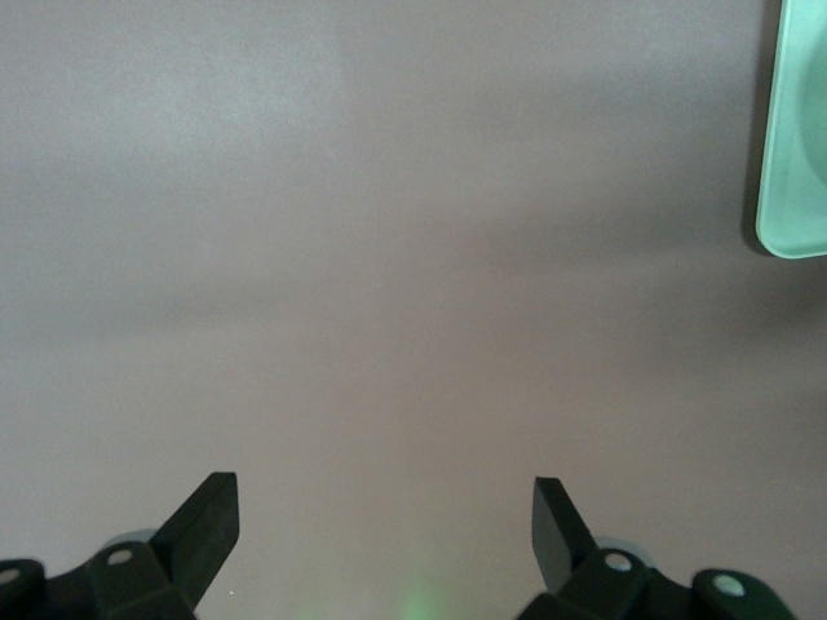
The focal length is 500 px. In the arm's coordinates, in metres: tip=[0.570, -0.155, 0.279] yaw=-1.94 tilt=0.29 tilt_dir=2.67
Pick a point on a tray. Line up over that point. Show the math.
Tray: at (795, 155)
Going straight down, the gripper lands at: (414, 265)
Offset right in the image ~ 0.298 m
Offset up in the image ~ 0.087 m
Image right, in the arm's axes = (cos(yaw), sin(yaw)) = (cos(-1.94), sin(-1.94)) = (-0.361, -0.933)
Image up, in the arm's axes = (-sin(yaw), cos(yaw)) = (0.933, -0.361)
Move = offset right * image right + offset up * image up = 0.298 * (-0.361, -0.933) + 0.087 * (0.933, -0.361) = (-0.026, -0.309) m
Goal = tip + move = (0.570, -0.155) + (-0.026, -0.309) = (0.544, -0.464) m
Distance to move = sqrt((-0.026)**2 + (-0.309)**2) = 0.310 m
Lined up before moving (within 0.02 m)? 0.310 >= 0.02, so no
